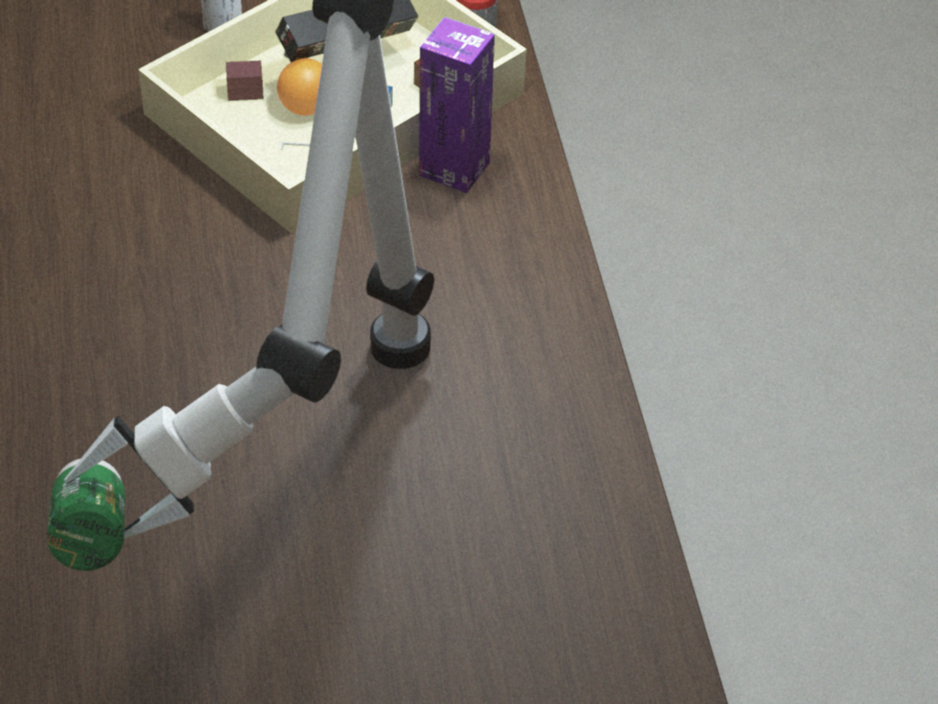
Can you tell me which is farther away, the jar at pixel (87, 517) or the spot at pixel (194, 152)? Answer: Between the jar at pixel (87, 517) and the spot at pixel (194, 152), the more distant from the lens is the spot at pixel (194, 152).
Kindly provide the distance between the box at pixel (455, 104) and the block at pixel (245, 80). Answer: Taking depth into account, the box at pixel (455, 104) and the block at pixel (245, 80) are 33 cm apart.
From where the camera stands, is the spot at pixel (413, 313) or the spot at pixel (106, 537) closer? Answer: When the spot at pixel (413, 313) and the spot at pixel (106, 537) are compared by distance to the camera, the closer is the spot at pixel (106, 537).
